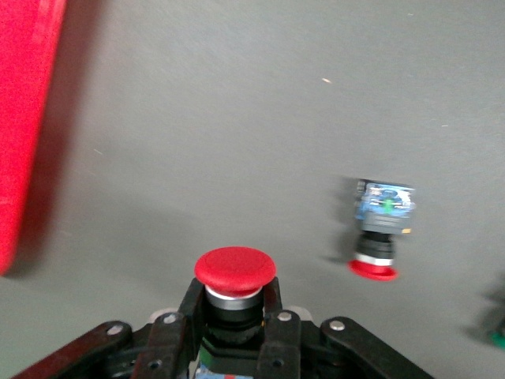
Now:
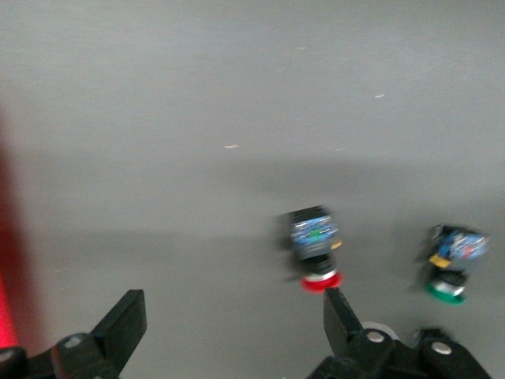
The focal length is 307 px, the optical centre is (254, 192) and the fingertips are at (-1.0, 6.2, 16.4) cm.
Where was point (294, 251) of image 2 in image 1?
[357, 220]
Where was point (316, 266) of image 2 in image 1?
[374, 244]
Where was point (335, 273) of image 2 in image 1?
[391, 264]
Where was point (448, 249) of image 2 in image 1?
out of view
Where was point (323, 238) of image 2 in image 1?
[396, 213]
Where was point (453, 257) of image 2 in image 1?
out of view
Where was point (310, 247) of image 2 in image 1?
[377, 218]
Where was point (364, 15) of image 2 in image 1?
out of view
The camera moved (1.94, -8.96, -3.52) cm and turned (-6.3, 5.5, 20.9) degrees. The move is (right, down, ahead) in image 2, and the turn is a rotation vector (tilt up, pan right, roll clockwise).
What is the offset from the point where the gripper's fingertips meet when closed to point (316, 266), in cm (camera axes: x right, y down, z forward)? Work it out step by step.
Same point in image 1: (374, 244)
Lens distortion: small
With the camera's turn undone = (374, 244) rotated by (6.3, -5.5, -20.9) degrees = (345, 170)
Shift in y = 170 − 266 = -96 px
Pixels from centre = 170 − 192 = -22 px
Depth = (focal length × move down − pixels from centre × move ahead) ÷ shift = (307 × (-8.96) − (-22) × (-3.52)) ÷ (-96) = (-2750.72 − 77.44) ÷ (-96) = -2828.16 ÷ (-96) = 29.5 cm
Right of the camera = (x − centre x) × depth ÷ focal length = (316 − 254) × 29.5 ÷ 307 = 6.0 cm
Down from the camera = (y − centre y) × depth ÷ focal length = (266 − 192) × 29.5 ÷ 307 = 7.1 cm
From the fingertips = (right, down, depth) − fingertips = (6.0, 7.1, 29.5) − (-1.0, 6.2, 16.4) = (7.0, 0.9, 13.1) cm
Between the fingers? no
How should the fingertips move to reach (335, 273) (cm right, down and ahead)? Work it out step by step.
Same point in image 1: (391, 264)
Lens distortion: small
With the camera's turn undone = (391, 264) rotated by (6.3, -5.5, -20.9) degrees = (366, 182)
Shift in y = 182 − 273 = -91 px
Pixels from centre = 182 − 192 = -10 px
Depth = (focal length × move down − pixels from centre × move ahead) ÷ shift = (307 × (-8.96) − (-10) × (-3.52)) ÷ (-91) = (-2750.72 − 35.2) ÷ (-91) = -2785.92 ÷ (-91) = 30.6 cm
Right of the camera = (x − centre x) × depth ÷ focal length = (335 − 254) × 30.6 ÷ 307 = 8.1 cm
Down from the camera = (y − centre y) × depth ÷ focal length = (273 − 192) × 30.6 ÷ 307 = 8.1 cm
From the fingertips = (right, down, depth) − fingertips = (8.1, 8.1, 30.6) − (-1.0, 6.2, 16.4) = (9.1, 1.9, 14.2) cm
Between the fingers? no
